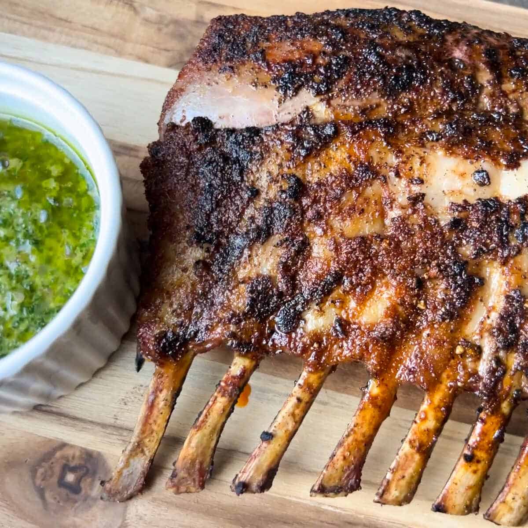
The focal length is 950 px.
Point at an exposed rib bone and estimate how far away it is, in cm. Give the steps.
Position in the image: (147, 430)
Edge pixels: (116, 500), (187, 352)
Apparent size = sqrt((187 - 116)**2 + (500 - 352)**2) = 164 px
Actual size ~ 4.7 cm
Distance from the camera = focal length * actual size / apparent size = 950 * 4.7 / 164 = 27.2 cm
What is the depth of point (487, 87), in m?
0.28
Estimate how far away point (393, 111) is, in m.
0.28
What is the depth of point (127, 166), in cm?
31.9
